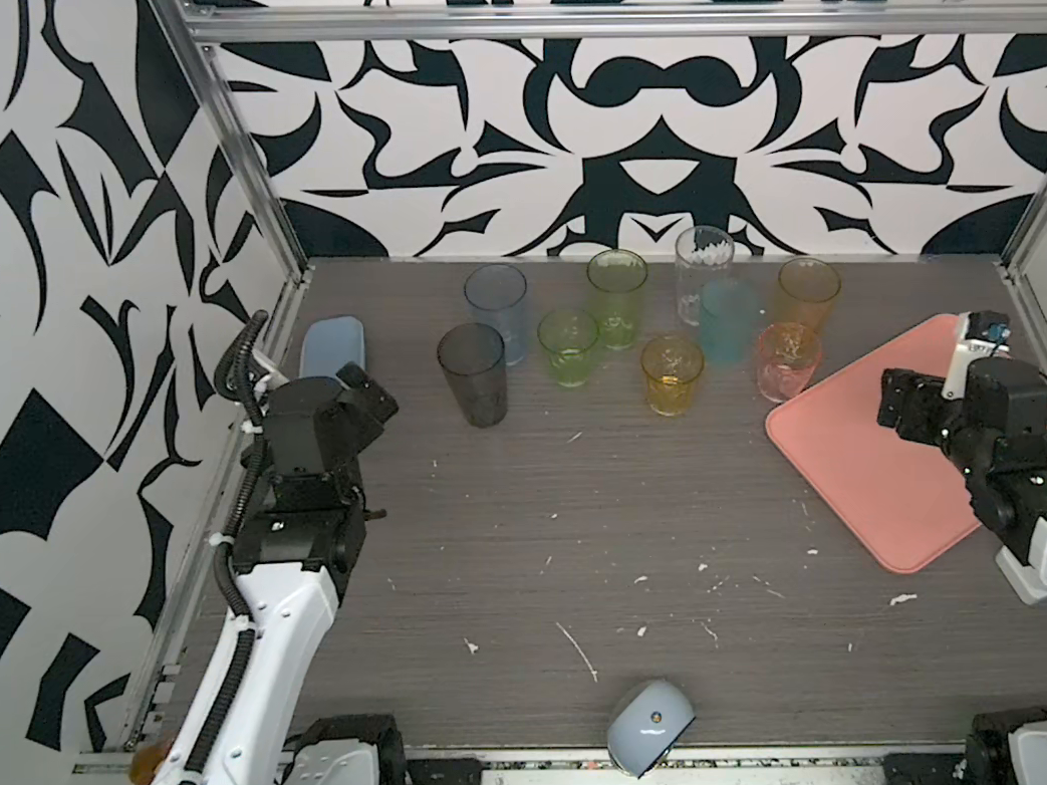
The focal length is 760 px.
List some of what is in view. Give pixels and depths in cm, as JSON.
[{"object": "tall green glass", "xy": [616, 277], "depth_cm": 103.9}, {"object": "dark grey tumbler", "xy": [472, 354], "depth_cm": 95.4}, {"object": "short green glass", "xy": [559, 331], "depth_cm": 105.2}, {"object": "tall amber glass", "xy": [808, 288], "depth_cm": 102.3}, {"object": "grey computer mouse", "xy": [652, 717], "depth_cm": 71.4}, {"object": "clear tall glass", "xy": [706, 257], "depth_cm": 113.7}]
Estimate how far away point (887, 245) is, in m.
1.282
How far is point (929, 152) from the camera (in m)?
1.143
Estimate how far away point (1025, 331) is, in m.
1.188
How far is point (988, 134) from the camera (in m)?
1.120
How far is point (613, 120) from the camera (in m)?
1.101
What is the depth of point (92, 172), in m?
0.815
